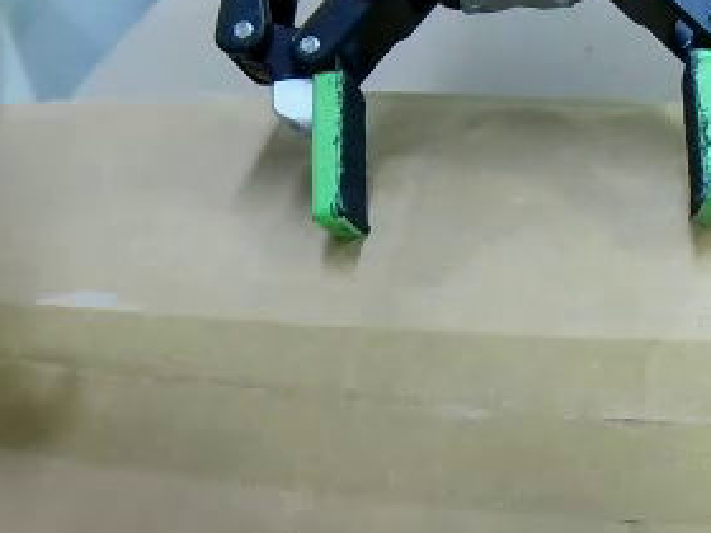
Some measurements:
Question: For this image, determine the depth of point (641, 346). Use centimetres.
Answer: 19.5 cm

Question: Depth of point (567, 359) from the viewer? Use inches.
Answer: 7.7 in

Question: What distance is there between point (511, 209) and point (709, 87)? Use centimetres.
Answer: 6.0 cm

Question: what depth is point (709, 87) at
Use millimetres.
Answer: 204 mm

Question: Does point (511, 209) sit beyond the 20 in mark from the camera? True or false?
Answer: False

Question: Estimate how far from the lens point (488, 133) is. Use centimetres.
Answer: 26.5 cm

